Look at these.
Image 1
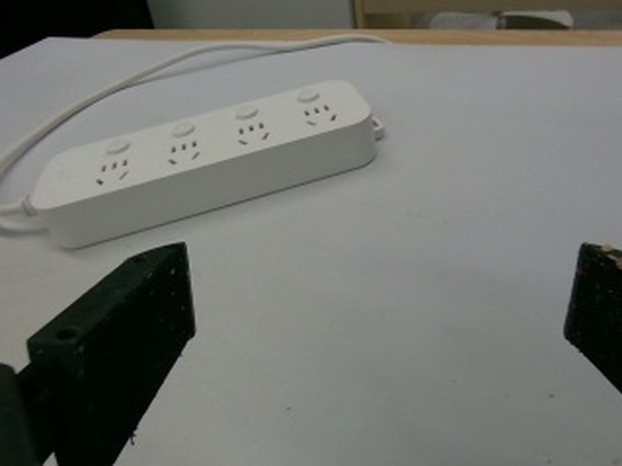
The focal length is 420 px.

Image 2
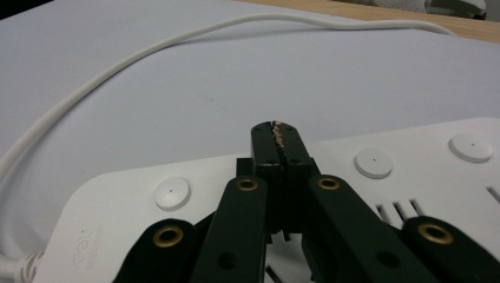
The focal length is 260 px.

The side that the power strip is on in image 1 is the left.
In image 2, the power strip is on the right.
